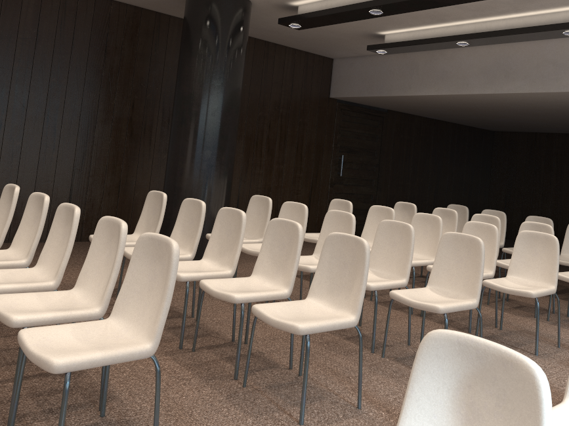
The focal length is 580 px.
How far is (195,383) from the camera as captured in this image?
3.46m

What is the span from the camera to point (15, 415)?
2.68 meters

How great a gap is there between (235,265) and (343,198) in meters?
6.50

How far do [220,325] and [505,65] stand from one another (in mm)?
5212

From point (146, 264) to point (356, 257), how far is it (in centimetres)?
124

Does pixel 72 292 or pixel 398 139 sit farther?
pixel 398 139

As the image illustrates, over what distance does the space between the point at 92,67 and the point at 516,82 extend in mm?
5493

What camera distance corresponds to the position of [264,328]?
15.1ft

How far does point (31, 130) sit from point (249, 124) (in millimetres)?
3220

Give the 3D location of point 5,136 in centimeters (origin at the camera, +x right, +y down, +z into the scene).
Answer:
(-326, -89, 673)

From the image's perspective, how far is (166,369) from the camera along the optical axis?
142 inches

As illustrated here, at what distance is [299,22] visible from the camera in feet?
21.3

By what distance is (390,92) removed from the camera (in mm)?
8882

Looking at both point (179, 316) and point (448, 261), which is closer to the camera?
point (448, 261)

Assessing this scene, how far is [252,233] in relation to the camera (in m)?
6.10

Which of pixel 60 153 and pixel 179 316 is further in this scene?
pixel 60 153

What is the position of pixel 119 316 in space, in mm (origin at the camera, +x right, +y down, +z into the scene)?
(-770, 474, 2815)

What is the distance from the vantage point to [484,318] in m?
5.65

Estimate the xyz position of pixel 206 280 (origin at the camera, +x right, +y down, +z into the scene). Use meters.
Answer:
(-0.50, 0.43, 3.84)

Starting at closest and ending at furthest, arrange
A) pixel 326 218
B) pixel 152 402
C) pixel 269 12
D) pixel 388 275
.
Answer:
1. pixel 152 402
2. pixel 388 275
3. pixel 326 218
4. pixel 269 12

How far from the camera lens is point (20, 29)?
661cm

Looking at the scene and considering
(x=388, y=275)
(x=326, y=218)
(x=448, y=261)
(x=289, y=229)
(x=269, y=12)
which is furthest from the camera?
(x=269, y=12)

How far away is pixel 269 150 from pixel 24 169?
3701mm
